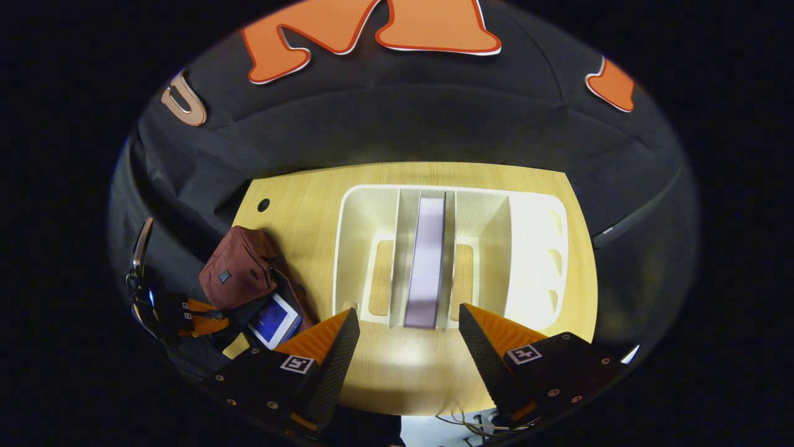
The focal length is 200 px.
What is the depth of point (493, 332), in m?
0.092
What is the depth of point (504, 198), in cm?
26.3
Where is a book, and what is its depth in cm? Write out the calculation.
Pixel: (427, 261)
Opposite edges: (412, 261), (442, 264)
Span in pixels = √((442 - 412)² + (264 - 261)²) = 30 px
True span ≈ 2.8 cm
Depth = focal length × true span / span in pixels = 200 × 2.8 / 30 = 18.7 cm
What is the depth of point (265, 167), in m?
0.475
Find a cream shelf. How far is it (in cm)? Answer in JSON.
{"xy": [533, 248], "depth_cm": 23.2}
